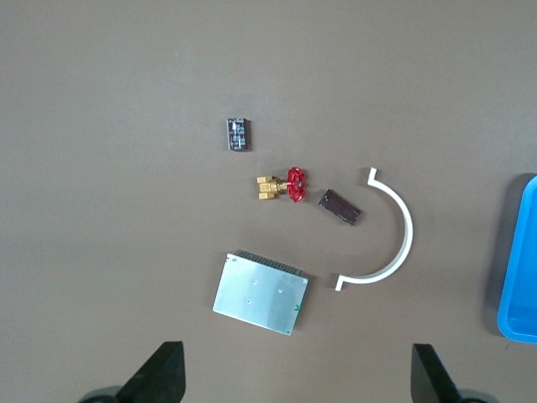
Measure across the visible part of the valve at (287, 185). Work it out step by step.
True size ≈ 7.3 cm
Edges: (259, 189), (306, 183)
Size in the image = √((306 − 259)² + (189 − 183)²) = 47 px
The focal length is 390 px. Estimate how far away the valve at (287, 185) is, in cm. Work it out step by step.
Distance = focal length × true size ÷ size in the image = 390 × 7.3 ÷ 47 = 60.6 cm
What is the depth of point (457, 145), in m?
0.585
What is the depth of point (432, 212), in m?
0.602
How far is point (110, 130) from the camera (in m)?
0.609
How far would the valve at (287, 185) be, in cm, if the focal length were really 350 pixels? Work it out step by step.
Distance = focal length × true size ÷ size in the image = 350 × 7.3 ÷ 47 = 54.4 cm
